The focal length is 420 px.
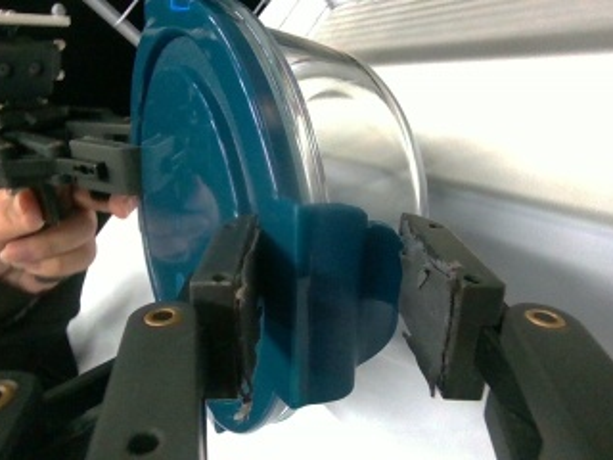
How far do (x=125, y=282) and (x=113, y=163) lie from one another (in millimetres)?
267

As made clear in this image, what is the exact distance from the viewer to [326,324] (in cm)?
9.1

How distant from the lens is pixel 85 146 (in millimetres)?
193

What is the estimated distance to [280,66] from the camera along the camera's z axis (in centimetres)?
9.9

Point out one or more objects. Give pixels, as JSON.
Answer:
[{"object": "lid", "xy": [188, 144]}]

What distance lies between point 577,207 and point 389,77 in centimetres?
15.8

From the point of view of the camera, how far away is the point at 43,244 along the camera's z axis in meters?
0.246

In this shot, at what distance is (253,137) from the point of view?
0.307ft

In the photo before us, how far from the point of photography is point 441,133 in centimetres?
23.3

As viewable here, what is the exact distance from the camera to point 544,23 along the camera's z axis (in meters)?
0.226

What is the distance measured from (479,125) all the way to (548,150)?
0.132 ft

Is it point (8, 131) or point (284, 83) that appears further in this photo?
point (8, 131)

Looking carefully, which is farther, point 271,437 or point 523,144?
point 271,437

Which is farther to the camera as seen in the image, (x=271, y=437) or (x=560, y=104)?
(x=271, y=437)

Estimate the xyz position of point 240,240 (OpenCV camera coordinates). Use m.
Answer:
(-0.013, 0.002, 0.083)

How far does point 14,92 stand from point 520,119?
0.272 metres

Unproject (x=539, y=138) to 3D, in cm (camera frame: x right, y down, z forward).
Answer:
(10.5, -4.1, 19.3)

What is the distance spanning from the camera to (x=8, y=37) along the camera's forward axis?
224 millimetres
